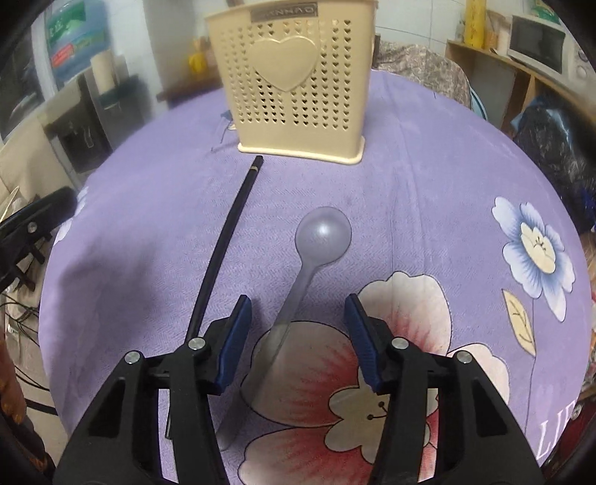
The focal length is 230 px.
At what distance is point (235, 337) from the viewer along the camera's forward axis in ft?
0.294

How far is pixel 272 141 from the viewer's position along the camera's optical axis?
0.696 ft

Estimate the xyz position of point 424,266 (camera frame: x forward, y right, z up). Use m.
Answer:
(0.137, 0.085, -0.016)

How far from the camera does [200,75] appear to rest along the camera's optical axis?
2.252 feet

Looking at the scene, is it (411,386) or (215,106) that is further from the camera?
(215,106)

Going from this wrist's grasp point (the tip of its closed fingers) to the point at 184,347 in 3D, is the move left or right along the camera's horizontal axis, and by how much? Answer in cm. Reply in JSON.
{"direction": "left", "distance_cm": 4.4}

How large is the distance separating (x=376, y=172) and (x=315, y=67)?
0.108m

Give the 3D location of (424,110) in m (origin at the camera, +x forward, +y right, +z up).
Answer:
(0.291, 0.208, 0.216)

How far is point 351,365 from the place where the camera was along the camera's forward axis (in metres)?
0.106

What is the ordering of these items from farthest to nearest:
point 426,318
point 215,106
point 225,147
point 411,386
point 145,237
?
1. point 215,106
2. point 225,147
3. point 145,237
4. point 426,318
5. point 411,386

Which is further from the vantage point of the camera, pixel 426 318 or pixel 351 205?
pixel 351 205

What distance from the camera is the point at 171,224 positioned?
174mm

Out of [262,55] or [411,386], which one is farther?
[262,55]

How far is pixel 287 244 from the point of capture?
15.5cm

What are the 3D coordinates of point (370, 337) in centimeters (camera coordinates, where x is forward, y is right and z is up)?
(8.2, 2.9, -3.8)

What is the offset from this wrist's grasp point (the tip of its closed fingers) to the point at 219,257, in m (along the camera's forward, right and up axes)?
(0.018, -0.053, 0.026)

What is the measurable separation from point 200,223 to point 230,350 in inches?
4.69

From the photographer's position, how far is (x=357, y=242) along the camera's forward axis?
0.498 ft

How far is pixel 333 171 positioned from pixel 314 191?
0.106ft

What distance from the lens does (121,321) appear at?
0.123 m

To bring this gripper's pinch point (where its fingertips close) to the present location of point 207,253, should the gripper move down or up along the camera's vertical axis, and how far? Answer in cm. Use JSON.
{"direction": "up", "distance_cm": 2.8}

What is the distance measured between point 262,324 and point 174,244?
3.77 inches

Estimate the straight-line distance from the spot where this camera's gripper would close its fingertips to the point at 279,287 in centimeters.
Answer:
1.7

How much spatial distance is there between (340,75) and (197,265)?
0.575 feet

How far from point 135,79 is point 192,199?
0.883 metres

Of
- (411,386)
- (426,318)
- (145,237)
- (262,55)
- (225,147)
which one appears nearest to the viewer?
(411,386)

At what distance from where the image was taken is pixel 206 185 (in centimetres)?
19.9
